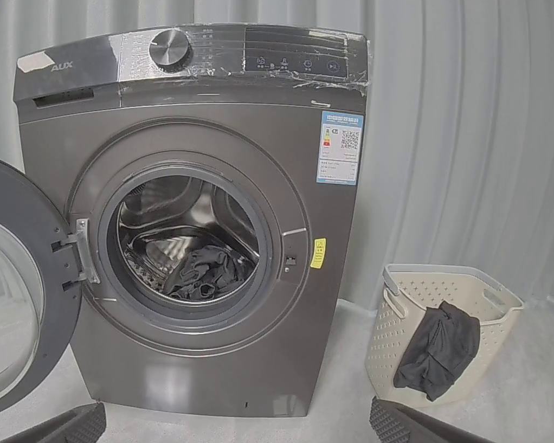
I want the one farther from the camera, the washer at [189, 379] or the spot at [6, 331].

The washer at [189, 379]

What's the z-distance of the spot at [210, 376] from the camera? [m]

Approximately 0.549 meters

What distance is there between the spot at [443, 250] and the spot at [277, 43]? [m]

Approximately 1.141 meters

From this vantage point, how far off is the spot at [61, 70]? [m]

Approximately 0.347 meters

